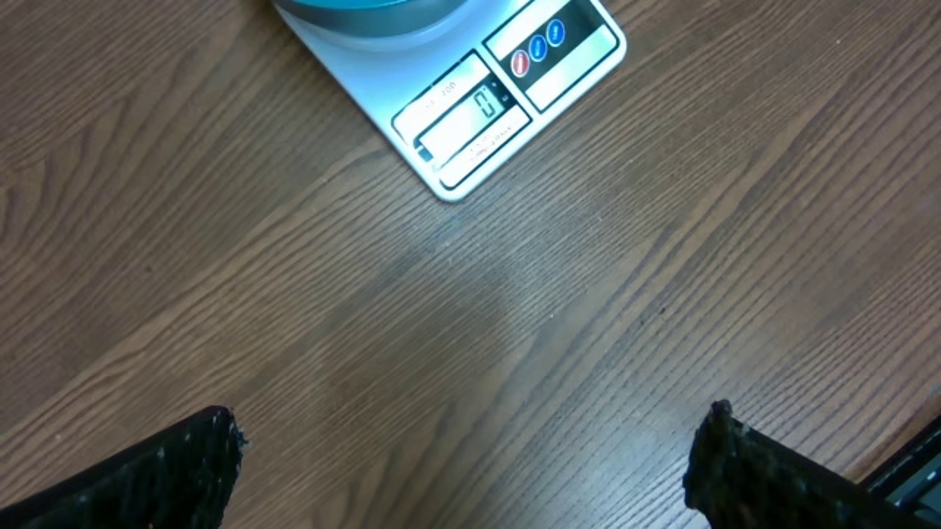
From the gripper camera's point of view, where exactly is the display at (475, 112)? Please answer with x, y, z in centimetres using the axes x right, y down, z forward.
=> (0.2, -9.2, 28.7)
